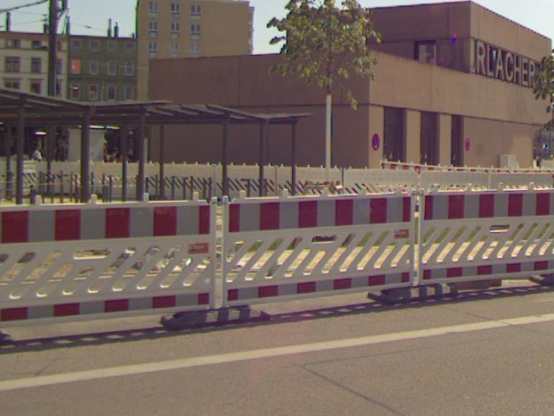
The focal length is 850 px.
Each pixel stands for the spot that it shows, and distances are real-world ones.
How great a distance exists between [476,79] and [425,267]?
27863mm

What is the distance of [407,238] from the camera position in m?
13.8

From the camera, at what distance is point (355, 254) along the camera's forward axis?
36.8ft

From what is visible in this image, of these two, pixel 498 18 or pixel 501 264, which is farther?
pixel 498 18

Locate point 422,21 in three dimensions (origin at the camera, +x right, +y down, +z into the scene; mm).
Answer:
(6148, -7609, 35099)

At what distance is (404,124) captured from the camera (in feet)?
96.3

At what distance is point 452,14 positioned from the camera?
113ft

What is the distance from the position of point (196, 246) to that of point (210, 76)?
55.9 ft

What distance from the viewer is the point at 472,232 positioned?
1569 cm

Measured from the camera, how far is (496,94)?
37.6 metres

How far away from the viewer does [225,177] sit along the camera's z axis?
25598 mm

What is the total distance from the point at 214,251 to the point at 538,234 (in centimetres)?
530

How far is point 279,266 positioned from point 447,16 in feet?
86.7

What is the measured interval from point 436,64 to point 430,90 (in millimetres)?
1139

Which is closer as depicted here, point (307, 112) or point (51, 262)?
point (51, 262)

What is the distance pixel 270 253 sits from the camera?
11.7m

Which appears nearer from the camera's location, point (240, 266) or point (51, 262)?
point (240, 266)

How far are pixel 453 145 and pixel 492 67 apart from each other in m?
5.41

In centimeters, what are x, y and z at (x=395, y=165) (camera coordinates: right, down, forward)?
(336, -115, 2369)

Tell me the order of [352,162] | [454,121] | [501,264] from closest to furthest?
[501,264], [352,162], [454,121]

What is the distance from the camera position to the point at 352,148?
27.1 metres

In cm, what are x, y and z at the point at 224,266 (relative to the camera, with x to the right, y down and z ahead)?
(-61, 67, 1071)

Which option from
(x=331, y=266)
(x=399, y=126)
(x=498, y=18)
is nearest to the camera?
(x=331, y=266)
